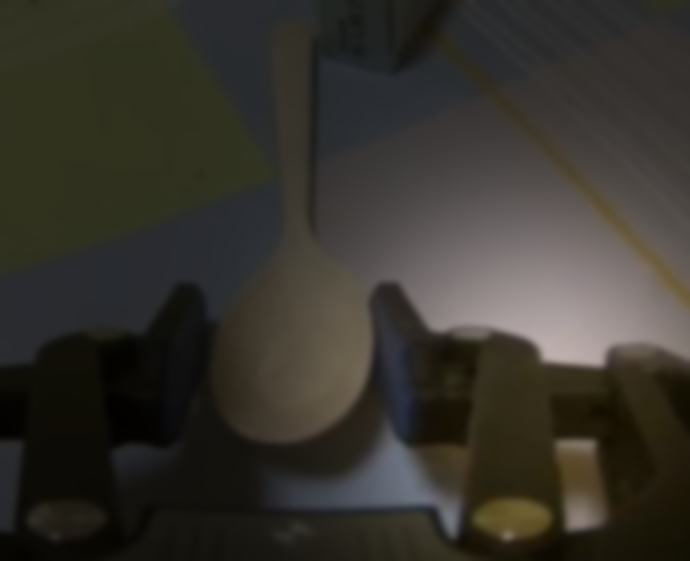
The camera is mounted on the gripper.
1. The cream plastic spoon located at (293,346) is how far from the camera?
Depth: 15cm.
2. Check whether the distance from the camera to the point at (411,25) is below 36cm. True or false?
true
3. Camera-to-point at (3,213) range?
Roughly 21cm.
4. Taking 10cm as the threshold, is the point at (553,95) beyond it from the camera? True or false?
true
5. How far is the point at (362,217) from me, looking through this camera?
Estimated at 20cm.
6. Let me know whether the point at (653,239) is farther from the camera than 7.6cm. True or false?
true
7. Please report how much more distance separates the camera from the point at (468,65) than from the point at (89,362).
The gap is 13cm.
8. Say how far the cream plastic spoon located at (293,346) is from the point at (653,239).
Close to 10cm.
